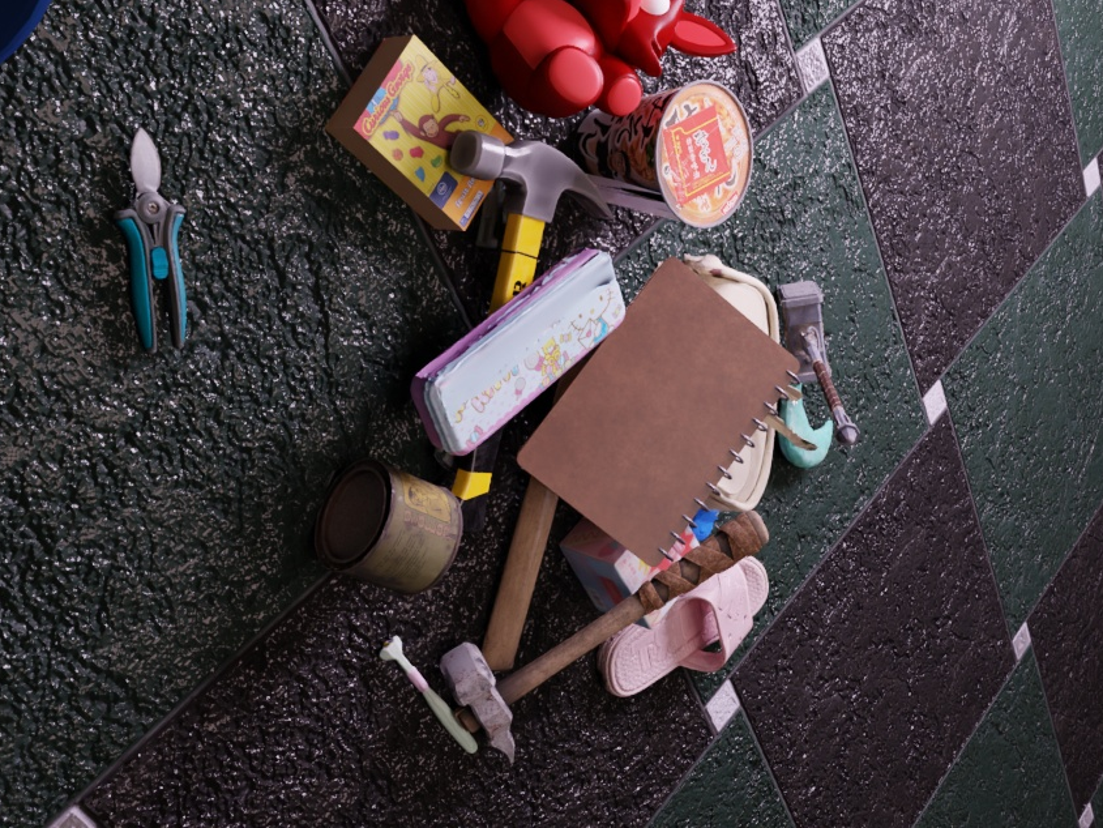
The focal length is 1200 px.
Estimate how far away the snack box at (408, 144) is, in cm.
93.3
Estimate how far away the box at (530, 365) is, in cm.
95.3
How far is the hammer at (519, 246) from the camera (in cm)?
97.8
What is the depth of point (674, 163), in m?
0.993
